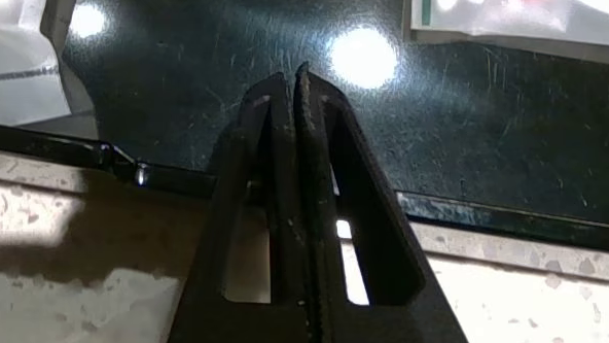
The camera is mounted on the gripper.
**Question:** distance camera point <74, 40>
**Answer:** The distance between the lens and point <74, 40> is 161mm.

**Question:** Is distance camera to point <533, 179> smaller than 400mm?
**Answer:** yes

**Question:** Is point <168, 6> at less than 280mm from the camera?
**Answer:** yes

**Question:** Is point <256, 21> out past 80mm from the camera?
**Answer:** yes

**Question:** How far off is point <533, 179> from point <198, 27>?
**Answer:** As the crow flies, point <198, 27> to point <533, 179> is 89mm.

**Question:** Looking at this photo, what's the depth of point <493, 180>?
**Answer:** By my estimate, point <493, 180> is 163mm from the camera.

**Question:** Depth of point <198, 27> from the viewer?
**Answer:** Looking through the camera, point <198, 27> is about 166mm away.

